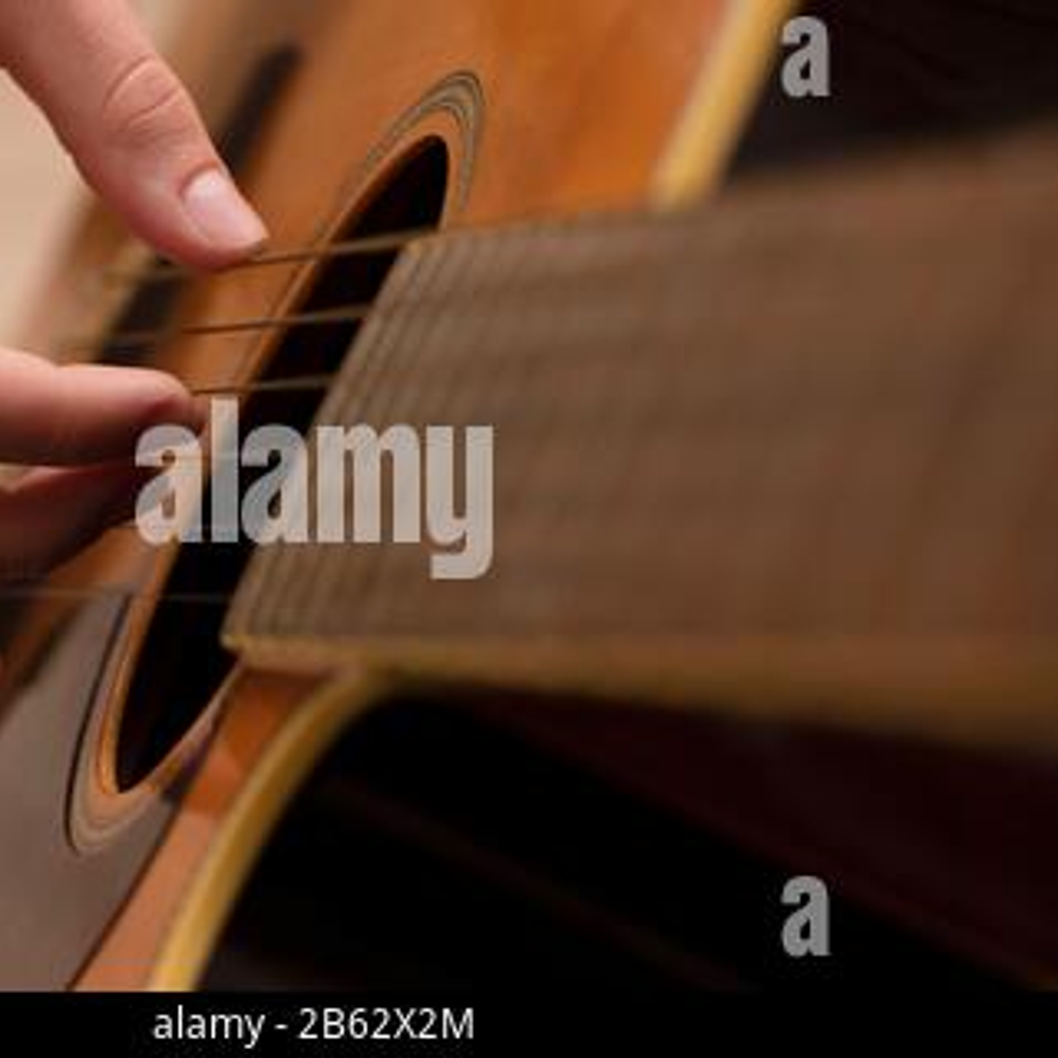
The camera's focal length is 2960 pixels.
Let me know the length of the guitar soundhole at [223, 563]. Roughly is fine.
=> 10 cm, roughly.
How far is the guitar soundhole at [223, 563] from where the picture was taken? Roughly is fine.
=> Roughly 41 cm.
